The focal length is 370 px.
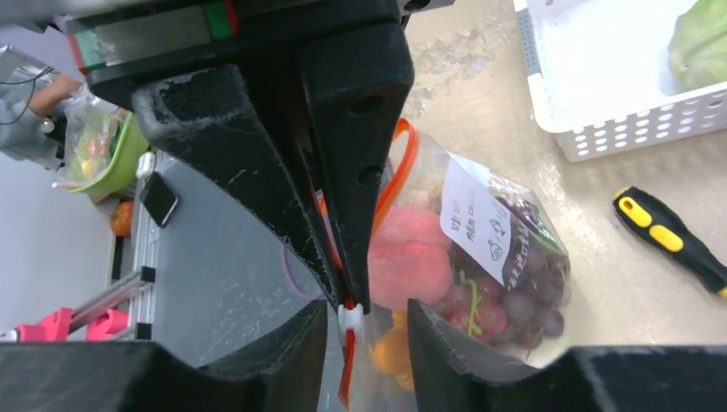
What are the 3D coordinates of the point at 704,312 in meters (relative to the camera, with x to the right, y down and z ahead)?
(0.254, 0.078, 0.279)

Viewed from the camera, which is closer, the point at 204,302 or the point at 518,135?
the point at 518,135

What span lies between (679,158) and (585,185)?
75mm

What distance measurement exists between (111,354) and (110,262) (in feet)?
10.146

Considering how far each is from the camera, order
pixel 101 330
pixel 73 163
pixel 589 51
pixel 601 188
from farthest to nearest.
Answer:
pixel 73 163
pixel 101 330
pixel 589 51
pixel 601 188

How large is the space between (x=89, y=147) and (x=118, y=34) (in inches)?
48.35

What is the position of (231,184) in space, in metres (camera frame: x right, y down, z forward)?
(-0.034, -0.006, 0.091)

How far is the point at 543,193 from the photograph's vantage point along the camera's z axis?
1.227ft

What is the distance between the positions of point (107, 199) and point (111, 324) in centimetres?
259.5

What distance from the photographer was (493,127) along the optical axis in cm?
43.0

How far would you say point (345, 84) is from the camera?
0.071m

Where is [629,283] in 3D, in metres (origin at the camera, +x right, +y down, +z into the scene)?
(0.219, 0.062, 0.310)

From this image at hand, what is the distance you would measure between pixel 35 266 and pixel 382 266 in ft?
8.578

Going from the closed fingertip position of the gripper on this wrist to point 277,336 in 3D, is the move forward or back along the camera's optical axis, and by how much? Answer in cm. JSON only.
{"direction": "back", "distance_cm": 5.2}

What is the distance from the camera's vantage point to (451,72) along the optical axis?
1.606ft

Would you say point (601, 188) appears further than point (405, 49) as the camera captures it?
Yes

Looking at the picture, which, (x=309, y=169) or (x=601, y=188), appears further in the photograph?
(x=601, y=188)

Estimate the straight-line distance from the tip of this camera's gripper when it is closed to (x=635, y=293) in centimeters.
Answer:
27.6

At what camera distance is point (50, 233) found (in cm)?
220.4

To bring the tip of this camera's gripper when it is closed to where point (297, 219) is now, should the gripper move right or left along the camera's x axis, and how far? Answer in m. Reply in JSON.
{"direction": "left", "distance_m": 0.020}

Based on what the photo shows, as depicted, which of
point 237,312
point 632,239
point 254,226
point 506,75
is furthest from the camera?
point 254,226

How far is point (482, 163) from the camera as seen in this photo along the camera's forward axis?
1.385ft

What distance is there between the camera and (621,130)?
302 mm

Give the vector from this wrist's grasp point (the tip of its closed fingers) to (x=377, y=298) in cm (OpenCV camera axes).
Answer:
(0.6, 0.8, 4.2)

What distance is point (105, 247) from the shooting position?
258.0 centimetres

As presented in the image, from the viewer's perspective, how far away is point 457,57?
49.3cm

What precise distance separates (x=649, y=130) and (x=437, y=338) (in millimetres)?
316
